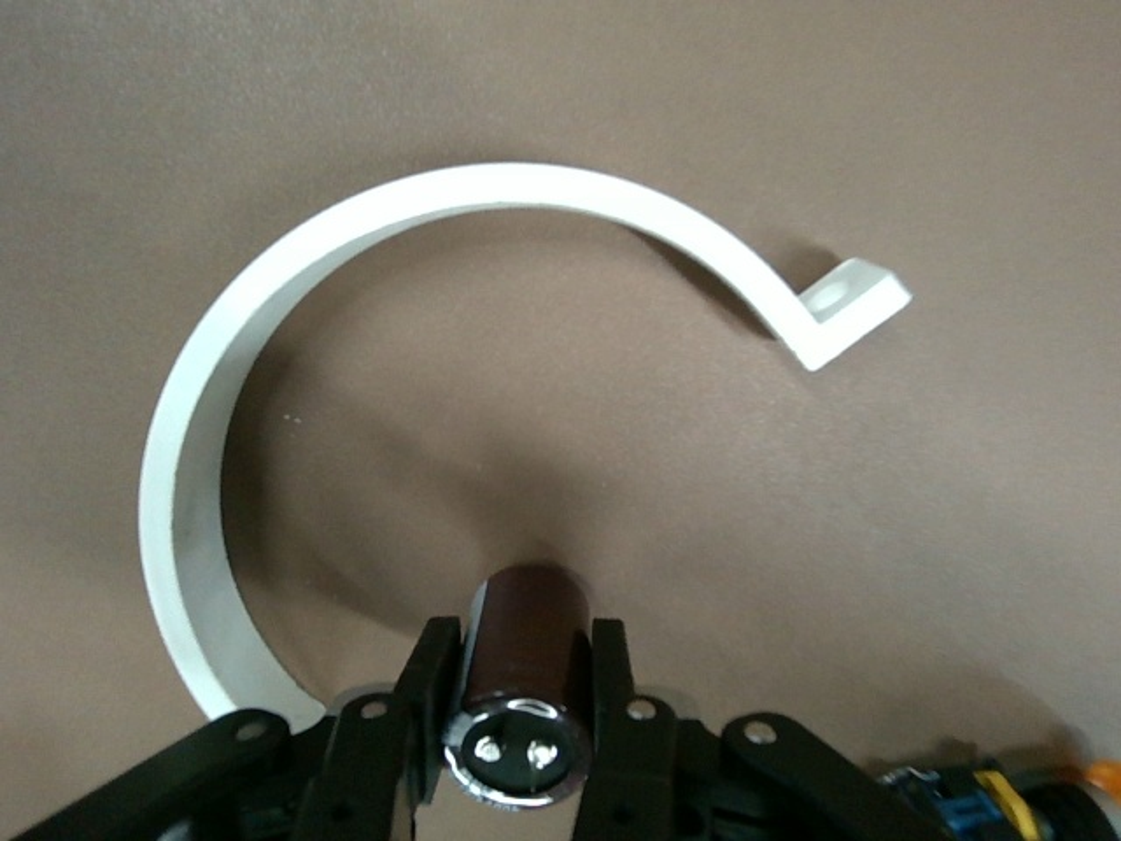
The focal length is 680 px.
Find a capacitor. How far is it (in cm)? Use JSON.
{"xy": [515, 736], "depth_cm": 12.5}
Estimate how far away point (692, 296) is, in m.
0.157
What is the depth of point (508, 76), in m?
0.143
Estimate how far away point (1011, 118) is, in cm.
15.2
